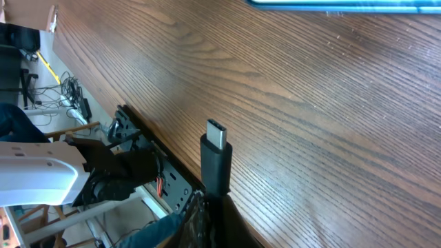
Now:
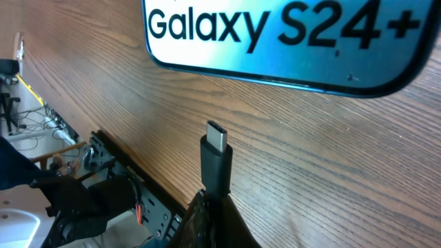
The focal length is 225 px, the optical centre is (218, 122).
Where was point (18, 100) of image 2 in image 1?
[36, 76]
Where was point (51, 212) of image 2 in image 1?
[87, 168]
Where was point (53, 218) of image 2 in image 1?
[88, 174]
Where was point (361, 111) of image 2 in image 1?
[401, 99]
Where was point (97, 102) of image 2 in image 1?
[126, 77]
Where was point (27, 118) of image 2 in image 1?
[43, 95]
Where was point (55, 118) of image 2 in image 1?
[70, 97]
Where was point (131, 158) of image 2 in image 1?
[154, 134]
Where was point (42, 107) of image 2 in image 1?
[58, 85]
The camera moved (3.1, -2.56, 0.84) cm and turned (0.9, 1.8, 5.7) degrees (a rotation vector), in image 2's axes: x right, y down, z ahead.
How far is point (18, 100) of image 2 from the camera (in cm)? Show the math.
Same point in image 1: (36, 76)
Lens distortion: small
With the camera's turn undone = (36, 76) rotated by (-0.9, -1.8, -5.7) degrees = (21, 98)
Disparity in x = 21 - 18 = 3 px, too small to triangulate
Estimated depth ~ 306.0 cm
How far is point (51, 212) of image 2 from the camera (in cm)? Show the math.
Same point in image 1: (87, 168)
Lens distortion: small
With the camera's turn undone = (87, 168) rotated by (-0.9, -1.8, -5.7) degrees = (82, 186)
Disparity in x = 82 - 51 = 31 px
Pixels from centre = 82 - 218 = -136 px
Depth = (focal length * move right - pixels from centre * move ahead) / disparity = (225 * 3.1 - (-136) * 0.84) / 31 = (697.5 - (-114.24)) / 31 = 811.74 / 31 = 26.2 cm
